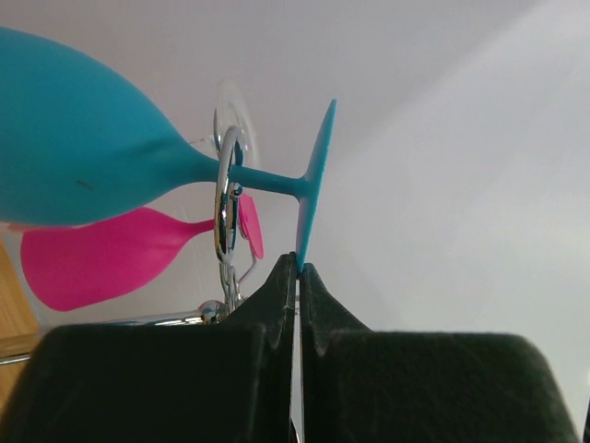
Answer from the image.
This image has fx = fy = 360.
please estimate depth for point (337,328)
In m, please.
0.080
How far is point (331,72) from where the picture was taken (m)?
0.452
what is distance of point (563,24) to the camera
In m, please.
0.456
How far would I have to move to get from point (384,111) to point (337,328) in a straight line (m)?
0.440
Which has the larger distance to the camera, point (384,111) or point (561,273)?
point (561,273)
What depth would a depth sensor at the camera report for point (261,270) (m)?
0.535
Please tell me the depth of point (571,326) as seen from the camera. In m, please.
0.624
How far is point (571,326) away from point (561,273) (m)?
0.115
